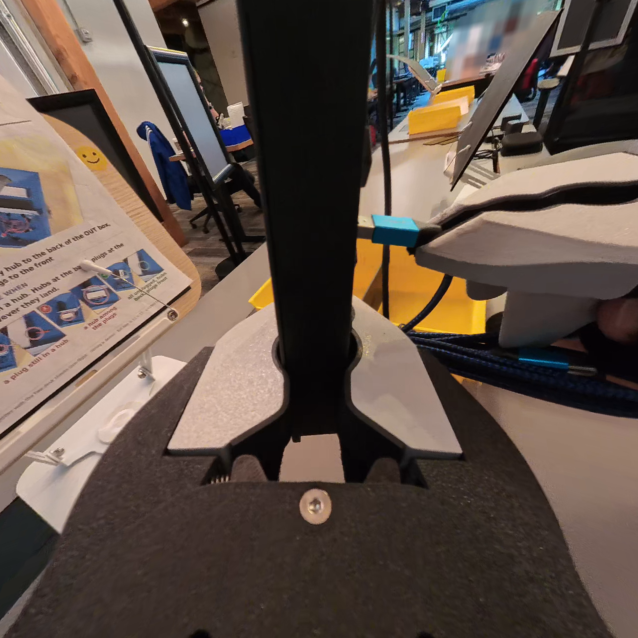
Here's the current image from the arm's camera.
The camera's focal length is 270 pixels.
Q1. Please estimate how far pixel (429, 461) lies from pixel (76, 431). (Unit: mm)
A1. 498

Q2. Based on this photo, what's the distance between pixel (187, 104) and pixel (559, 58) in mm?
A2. 2015

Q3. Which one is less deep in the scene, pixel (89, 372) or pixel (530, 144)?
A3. pixel (89, 372)

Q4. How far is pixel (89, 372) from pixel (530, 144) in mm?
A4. 1455

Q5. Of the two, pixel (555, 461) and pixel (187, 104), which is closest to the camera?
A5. pixel (555, 461)

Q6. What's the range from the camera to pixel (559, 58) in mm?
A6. 1467

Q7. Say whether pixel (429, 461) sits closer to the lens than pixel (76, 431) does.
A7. Yes.

